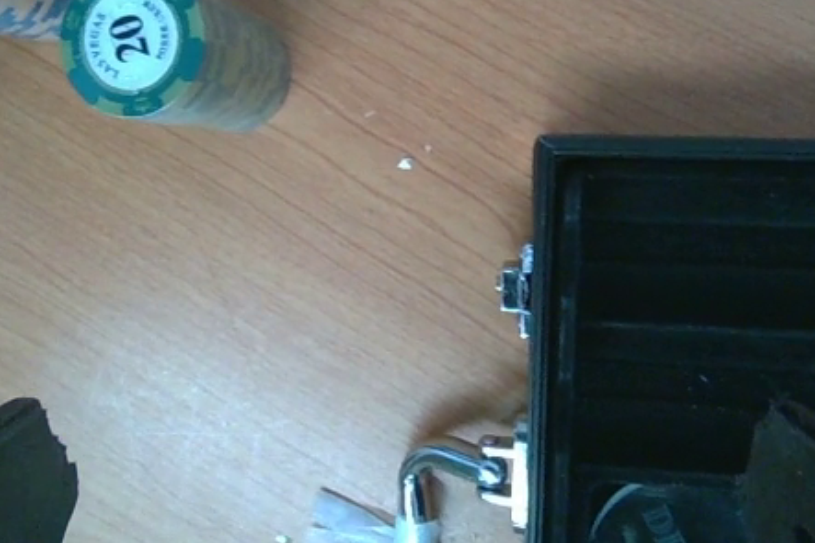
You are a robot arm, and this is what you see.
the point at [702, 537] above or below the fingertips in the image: below
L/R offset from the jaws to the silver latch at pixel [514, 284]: 3.1 centimeters right
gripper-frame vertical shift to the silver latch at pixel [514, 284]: 4.4 centimeters down
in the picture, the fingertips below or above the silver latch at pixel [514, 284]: below
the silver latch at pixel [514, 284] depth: 20.6 centimeters
